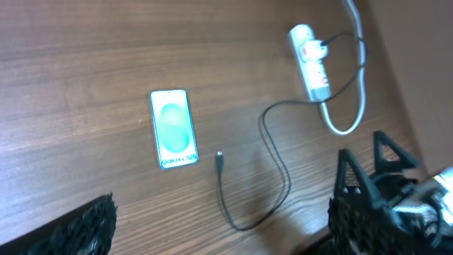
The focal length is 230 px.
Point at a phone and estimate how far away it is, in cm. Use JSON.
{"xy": [168, 101], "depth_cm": 43.6}
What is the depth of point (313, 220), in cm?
53.4
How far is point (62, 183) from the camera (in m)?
0.352
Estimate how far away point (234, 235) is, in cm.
45.0
